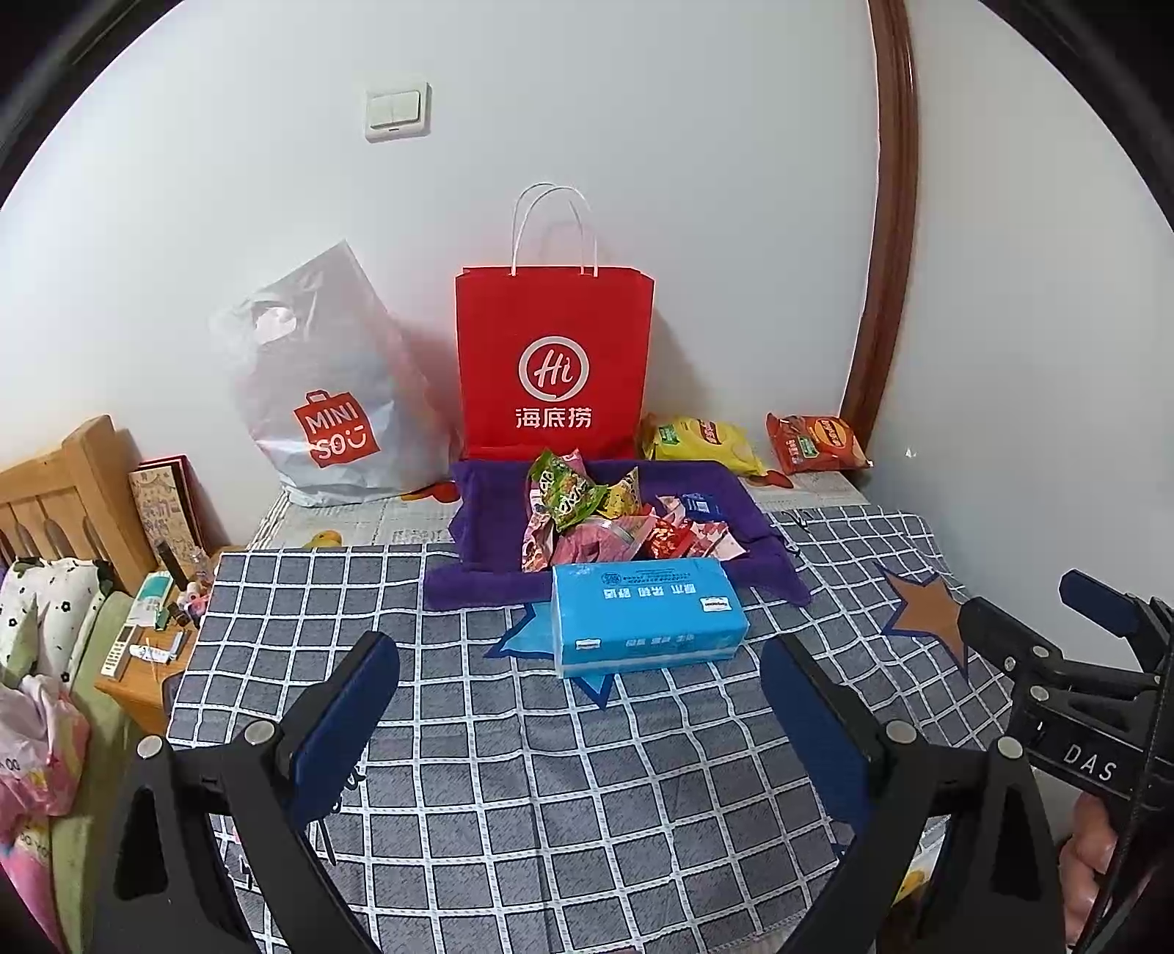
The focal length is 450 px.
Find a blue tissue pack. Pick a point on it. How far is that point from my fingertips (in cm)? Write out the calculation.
Where the fingertips would meet: pixel (578, 628), depth ≈ 13.1 cm
Blue tissue pack: pixel (646, 614), depth ≈ 34.7 cm
Ahead = object depth - fingertip depth = 34.7 - 13.1 = 21.6 cm
Right of the fingertips ≈ 5.3 cm
Down from the fingertips ≈ 4.7 cm
Distance = sqrt(ahead^2 + right^2 + down^2) = sqrt(21.6^2 + 5.3^2 + 4.7^2) = 22.7 cm
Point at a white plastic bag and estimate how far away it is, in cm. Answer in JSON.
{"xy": [332, 395], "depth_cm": 44.4}
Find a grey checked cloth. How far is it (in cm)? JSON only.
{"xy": [519, 816], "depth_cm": 25.3}
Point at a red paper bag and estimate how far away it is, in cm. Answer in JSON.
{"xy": [552, 343], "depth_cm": 50.5}
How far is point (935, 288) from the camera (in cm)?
50.2
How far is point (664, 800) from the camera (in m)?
0.268
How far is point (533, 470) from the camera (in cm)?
49.4
